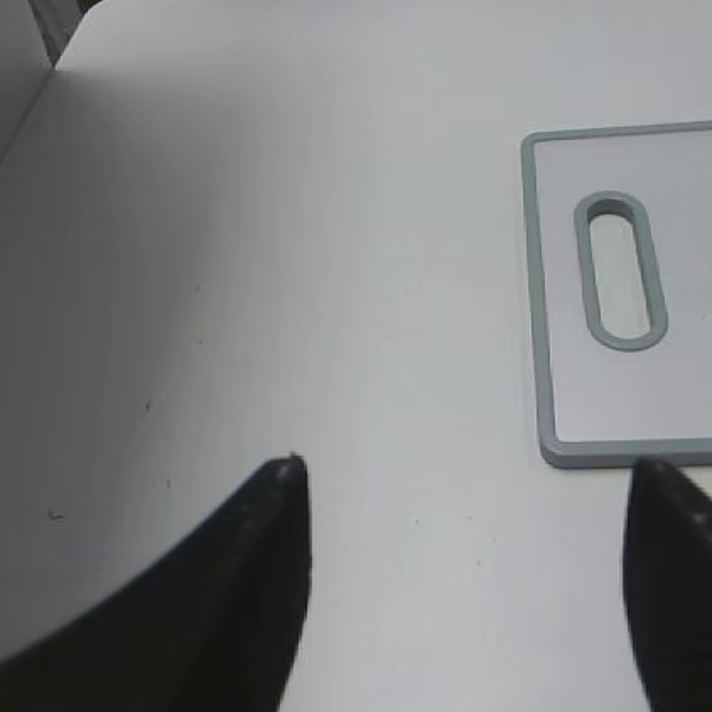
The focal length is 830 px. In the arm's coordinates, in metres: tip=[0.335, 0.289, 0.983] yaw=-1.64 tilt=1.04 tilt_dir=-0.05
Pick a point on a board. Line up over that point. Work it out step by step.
Board: at (682, 410)
Spot straight below the gripper: below the picture
Offset right in the picture ≈ 0.096 m
Offset up in the picture ≈ 0.151 m
Picture right, in the arm's axes = (cos(yaw), sin(yaw)) = (cos(-1.64), sin(-1.64)) = (-0.069, -0.998)
Picture up, in the arm's axes = (-sin(yaw), cos(yaw)) = (0.998, -0.069)
Move = offset right × picture right + offset up × picture up = 0.096 × (-0.069, -0.998) + 0.151 × (0.998, -0.069) = (0.144, -0.106) m
Target = tip + move = (0.335, 0.289) + (0.144, -0.106) = (0.479, 0.183) m
Distance to move = √(0.144² + (-0.106)²) = 0.179 m
Lined up before moving (within 0.02 m)? 0.179 ≥ 0.02, so no
